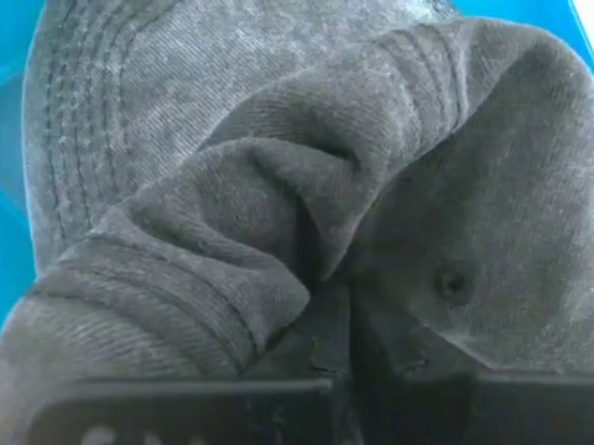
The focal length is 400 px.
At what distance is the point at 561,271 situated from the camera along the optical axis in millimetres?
104

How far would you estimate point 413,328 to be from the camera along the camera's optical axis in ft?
0.239

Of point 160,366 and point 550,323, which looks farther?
point 550,323

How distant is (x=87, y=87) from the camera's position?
0.396 feet

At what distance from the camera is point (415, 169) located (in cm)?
10.3

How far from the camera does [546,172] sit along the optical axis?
0.100 metres

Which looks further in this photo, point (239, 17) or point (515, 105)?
point (239, 17)

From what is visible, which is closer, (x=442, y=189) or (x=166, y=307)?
(x=166, y=307)

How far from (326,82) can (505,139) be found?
0.171 ft

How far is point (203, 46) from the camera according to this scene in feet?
0.411

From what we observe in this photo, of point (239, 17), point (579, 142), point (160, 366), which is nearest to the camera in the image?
point (160, 366)

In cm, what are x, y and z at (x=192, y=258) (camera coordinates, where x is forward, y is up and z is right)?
(7.4, -0.7, -1.9)

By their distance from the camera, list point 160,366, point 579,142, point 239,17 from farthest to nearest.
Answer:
1. point 239,17
2. point 579,142
3. point 160,366

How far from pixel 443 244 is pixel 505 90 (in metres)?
0.042

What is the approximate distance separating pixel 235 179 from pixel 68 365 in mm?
42

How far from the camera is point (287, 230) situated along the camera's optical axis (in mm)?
84

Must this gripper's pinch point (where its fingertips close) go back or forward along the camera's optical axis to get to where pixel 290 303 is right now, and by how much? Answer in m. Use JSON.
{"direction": "back", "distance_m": 0.028}

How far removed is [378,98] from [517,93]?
1.74 inches

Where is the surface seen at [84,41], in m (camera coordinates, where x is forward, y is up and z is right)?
(0.123, 0.055, -0.064)

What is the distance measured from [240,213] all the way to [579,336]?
99 mm

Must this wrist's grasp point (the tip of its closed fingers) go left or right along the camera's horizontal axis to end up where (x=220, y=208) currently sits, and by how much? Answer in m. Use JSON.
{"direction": "left", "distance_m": 0.028}

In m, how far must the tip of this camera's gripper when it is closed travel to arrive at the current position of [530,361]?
0.056

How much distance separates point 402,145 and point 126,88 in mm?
87

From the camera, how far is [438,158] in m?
0.103

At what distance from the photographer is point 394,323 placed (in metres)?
0.075

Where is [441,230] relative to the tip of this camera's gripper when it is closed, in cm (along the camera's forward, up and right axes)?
(0.0, 1.7, 2.6)

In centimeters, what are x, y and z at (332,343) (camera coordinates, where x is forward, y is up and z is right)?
(6.8, -2.0, 0.6)
